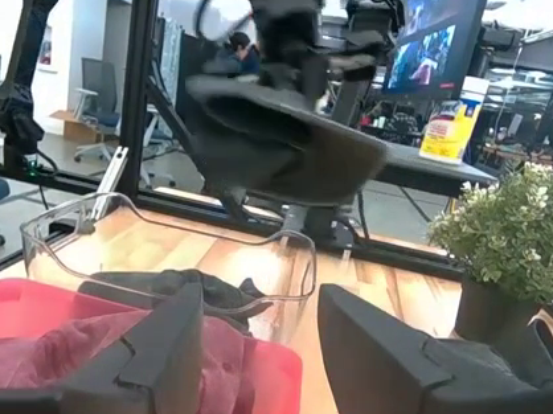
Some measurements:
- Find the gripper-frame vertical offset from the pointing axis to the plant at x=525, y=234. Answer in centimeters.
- 10.4 centimeters down.
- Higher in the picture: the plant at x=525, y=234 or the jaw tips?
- The plant at x=525, y=234.
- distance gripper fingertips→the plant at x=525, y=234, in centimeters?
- 44.6 centimeters.
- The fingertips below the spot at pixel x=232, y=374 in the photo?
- No.
